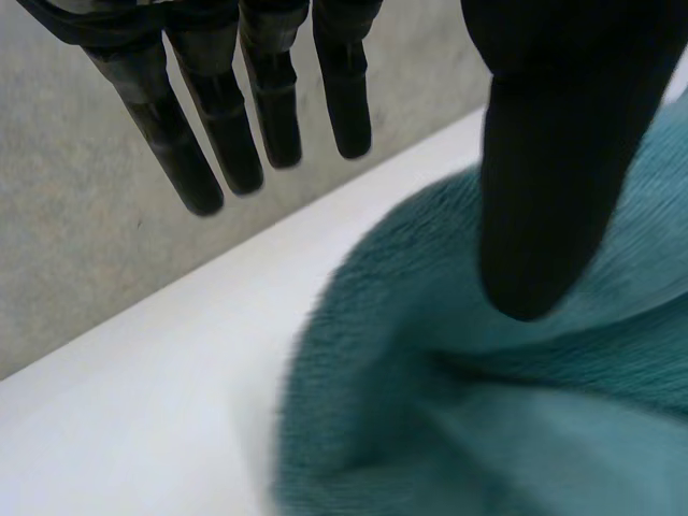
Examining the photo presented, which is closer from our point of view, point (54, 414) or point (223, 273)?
point (54, 414)

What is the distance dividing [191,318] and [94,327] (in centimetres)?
20.6

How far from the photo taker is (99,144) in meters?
0.564

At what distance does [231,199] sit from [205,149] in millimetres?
82

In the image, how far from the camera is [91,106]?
1.804ft

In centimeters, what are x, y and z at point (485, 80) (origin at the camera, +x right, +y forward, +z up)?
(27.1, 80.9, 35.1)

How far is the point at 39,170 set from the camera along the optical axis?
1.780ft

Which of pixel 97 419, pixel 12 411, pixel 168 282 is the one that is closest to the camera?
pixel 97 419

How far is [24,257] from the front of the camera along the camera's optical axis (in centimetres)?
56.0

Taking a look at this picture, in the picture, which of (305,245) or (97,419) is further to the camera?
(305,245)

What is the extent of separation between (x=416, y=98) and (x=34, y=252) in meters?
0.642

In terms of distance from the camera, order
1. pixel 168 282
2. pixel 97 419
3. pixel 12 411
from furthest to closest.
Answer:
pixel 168 282 → pixel 12 411 → pixel 97 419

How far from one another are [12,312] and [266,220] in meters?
0.372

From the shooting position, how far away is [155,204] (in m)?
0.613

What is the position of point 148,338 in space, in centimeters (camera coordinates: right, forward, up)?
(-24.3, 52.1, -9.5)

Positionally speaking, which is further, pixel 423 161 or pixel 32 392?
pixel 423 161

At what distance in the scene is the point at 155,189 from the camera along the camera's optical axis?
23.93 inches

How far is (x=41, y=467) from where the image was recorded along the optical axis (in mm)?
376

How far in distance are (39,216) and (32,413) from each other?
0.828 feet

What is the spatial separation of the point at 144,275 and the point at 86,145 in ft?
0.642

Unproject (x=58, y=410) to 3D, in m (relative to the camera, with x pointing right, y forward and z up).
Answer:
(-0.310, 0.453, -0.161)

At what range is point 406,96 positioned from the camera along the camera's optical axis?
0.744 meters

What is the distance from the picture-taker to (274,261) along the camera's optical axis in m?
0.574
